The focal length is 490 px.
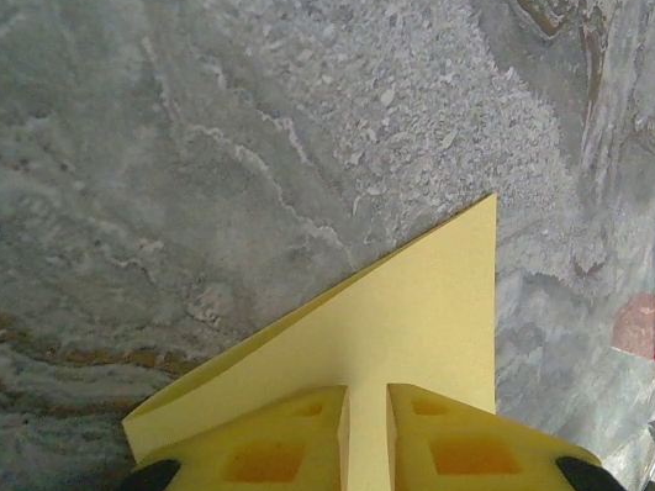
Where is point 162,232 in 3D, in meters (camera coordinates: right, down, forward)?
(-0.022, -0.002, 0.066)

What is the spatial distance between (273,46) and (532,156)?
0.093 m

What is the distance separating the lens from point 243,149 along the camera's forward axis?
7.1 centimetres

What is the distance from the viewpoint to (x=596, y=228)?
187 millimetres

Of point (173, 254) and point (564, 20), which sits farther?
point (564, 20)

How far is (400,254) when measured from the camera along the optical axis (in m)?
0.101

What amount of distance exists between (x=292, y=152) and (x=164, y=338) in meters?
0.034

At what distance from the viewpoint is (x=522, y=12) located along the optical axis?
11.6cm

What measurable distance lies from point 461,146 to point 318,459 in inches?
2.97

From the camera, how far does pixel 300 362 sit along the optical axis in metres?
0.088

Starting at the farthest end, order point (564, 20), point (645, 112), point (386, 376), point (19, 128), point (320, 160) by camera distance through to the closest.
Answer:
1. point (645, 112)
2. point (564, 20)
3. point (386, 376)
4. point (320, 160)
5. point (19, 128)

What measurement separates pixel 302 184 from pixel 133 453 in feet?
0.151

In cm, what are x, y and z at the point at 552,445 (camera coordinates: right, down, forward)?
(3.0, 2.7, 6.4)

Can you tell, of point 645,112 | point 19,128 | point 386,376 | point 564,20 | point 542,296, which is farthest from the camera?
point 645,112

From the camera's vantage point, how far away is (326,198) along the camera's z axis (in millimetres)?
84

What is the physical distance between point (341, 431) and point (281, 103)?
0.051 meters

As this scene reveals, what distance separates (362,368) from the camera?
101 millimetres

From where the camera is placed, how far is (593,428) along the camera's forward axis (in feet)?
0.820

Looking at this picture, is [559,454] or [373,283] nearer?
[559,454]

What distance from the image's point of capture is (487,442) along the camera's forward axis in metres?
0.069

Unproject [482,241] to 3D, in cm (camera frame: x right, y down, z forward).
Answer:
(4.1, -0.1, 12.4)

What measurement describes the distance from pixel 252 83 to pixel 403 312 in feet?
0.196
